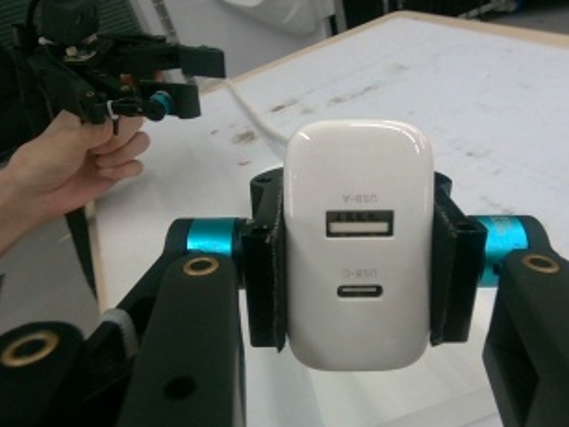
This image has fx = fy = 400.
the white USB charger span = 6 centimetres
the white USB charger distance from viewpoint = 9 centimetres
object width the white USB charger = 3 centimetres
